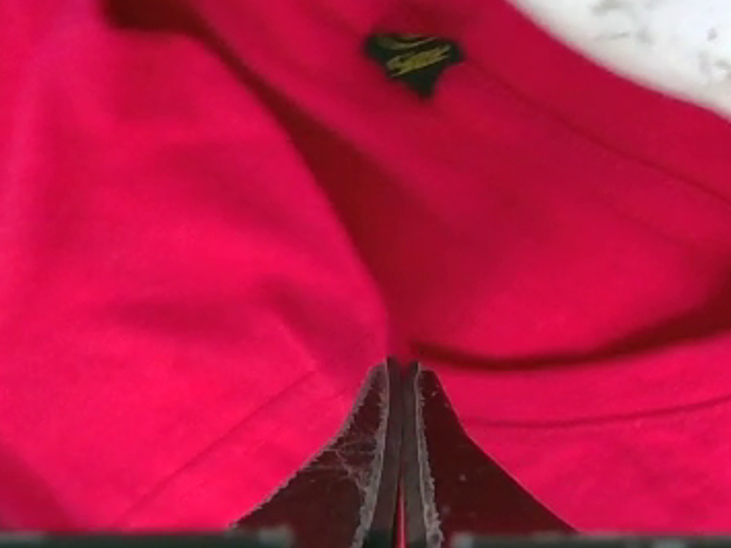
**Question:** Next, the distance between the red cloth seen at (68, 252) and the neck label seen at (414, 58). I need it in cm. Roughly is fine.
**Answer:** It comes to 10 cm.

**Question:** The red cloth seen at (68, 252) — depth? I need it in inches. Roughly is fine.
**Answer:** 8 in from the camera.

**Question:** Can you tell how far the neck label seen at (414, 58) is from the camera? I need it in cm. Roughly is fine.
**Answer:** Close to 15 cm.

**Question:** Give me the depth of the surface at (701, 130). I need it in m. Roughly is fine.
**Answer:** It's about 0.14 m away.

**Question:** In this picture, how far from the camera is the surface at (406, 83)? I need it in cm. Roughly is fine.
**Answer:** 15 cm from the camera.

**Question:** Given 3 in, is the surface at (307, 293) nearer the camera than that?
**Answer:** no

